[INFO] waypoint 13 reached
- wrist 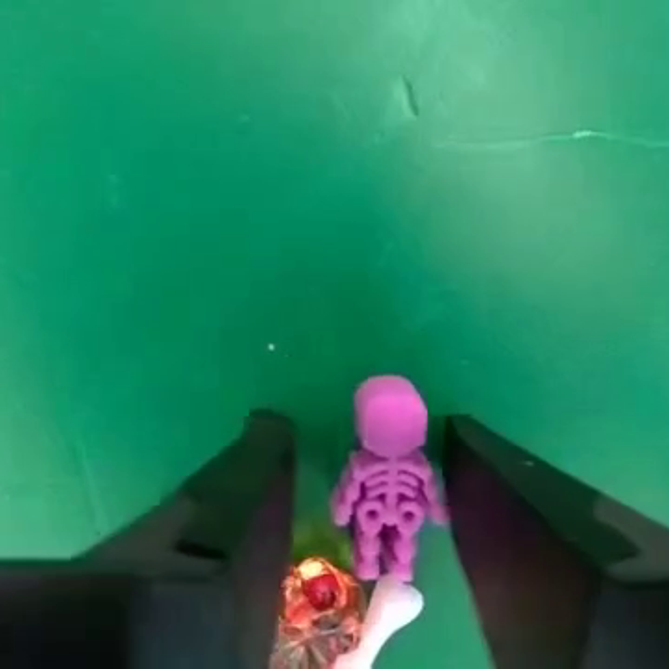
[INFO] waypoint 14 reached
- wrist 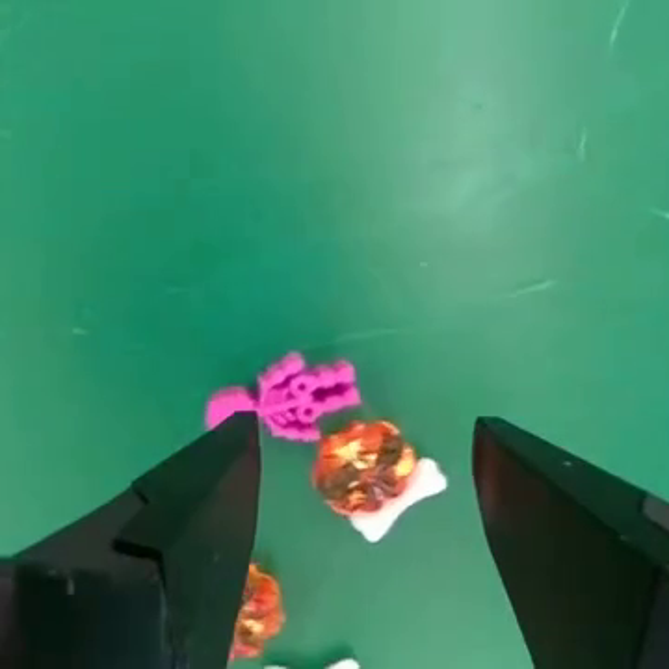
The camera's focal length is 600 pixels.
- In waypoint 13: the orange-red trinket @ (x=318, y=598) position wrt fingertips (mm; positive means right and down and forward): [-10, 24, -15]
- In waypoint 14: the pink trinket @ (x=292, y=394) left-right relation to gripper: left
